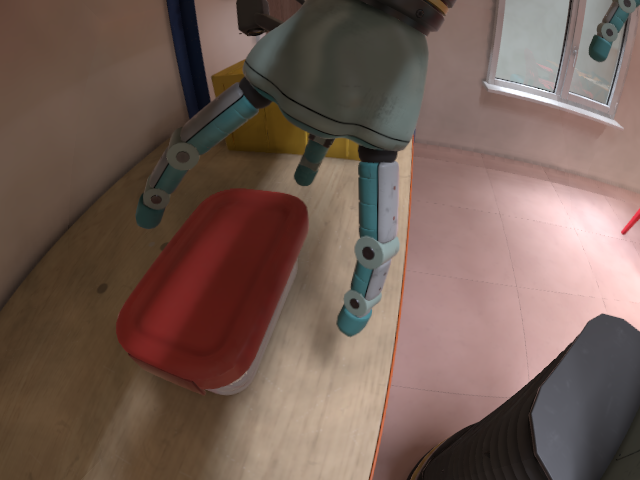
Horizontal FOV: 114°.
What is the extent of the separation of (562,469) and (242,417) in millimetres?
358

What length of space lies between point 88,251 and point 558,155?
3.086 metres

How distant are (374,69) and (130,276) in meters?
0.301

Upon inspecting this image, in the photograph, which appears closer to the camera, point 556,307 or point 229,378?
point 229,378

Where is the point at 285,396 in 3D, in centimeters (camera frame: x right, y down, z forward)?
(-2.4, 11.0, 20.6)

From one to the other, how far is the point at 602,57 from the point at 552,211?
7.182 feet

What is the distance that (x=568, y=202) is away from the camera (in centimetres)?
191.3

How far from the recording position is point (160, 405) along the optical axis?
196 mm

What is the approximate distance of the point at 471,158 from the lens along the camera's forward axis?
2.351m

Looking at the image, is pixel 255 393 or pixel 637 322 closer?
pixel 255 393

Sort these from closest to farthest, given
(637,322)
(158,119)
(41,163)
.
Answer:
(41,163), (158,119), (637,322)

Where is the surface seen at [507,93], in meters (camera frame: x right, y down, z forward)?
(1.328, -1.037, 1.836)

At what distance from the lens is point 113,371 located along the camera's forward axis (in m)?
0.213

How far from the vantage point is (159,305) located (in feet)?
0.617

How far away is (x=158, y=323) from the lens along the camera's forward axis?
0.583 feet

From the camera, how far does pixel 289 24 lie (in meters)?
0.111

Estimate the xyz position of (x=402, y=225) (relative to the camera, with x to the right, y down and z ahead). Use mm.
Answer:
(88, -15, 333)

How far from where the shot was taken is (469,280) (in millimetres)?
1456

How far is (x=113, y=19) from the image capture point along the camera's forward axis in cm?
33.8

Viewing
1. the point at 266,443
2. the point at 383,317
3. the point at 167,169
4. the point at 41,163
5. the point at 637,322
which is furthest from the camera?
the point at 637,322

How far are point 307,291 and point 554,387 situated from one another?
0.340 metres

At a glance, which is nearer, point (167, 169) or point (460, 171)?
point (167, 169)

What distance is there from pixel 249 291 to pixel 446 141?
8.712 feet
